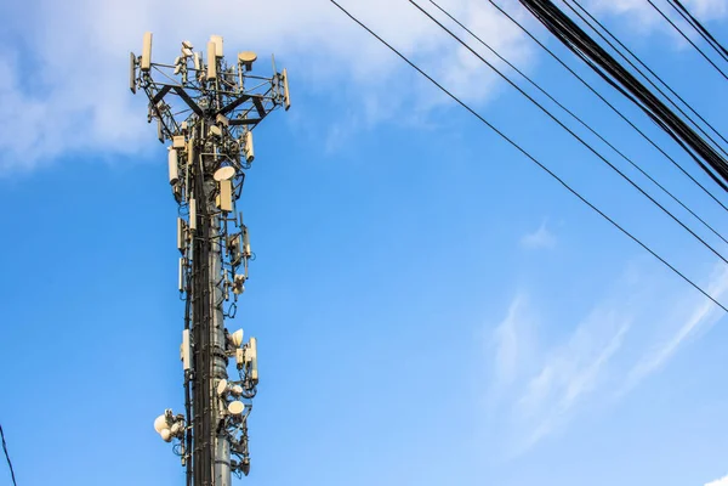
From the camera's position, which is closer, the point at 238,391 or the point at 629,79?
the point at 629,79

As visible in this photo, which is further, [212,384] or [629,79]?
[212,384]

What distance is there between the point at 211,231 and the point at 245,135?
1946mm

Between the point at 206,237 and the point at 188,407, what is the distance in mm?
2724

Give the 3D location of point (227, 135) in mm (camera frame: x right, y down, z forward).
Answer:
(-2243, -1764, 15539)

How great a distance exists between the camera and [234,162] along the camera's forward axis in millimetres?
15414

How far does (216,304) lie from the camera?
547 inches

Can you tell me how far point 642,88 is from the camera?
31.3 ft

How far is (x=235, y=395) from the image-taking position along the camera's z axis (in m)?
13.0

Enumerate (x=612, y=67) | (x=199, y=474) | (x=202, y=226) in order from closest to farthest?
(x=612, y=67)
(x=199, y=474)
(x=202, y=226)

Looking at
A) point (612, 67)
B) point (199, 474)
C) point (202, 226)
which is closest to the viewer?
point (612, 67)

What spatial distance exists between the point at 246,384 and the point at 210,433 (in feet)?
3.30

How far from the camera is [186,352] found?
13.2m

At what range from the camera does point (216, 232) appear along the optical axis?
579 inches

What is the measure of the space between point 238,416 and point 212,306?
1.79 m

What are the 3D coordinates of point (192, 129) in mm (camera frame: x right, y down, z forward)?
(-2841, -1877, 15648)

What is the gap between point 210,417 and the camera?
12750 mm

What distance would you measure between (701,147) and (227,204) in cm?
733

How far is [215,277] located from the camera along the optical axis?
14.1 m

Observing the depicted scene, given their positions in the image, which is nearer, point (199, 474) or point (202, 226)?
point (199, 474)

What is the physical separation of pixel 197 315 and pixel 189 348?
64cm

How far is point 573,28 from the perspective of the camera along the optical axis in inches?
363

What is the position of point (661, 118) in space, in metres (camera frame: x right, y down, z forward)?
(3.07, -1.28, 9.75)
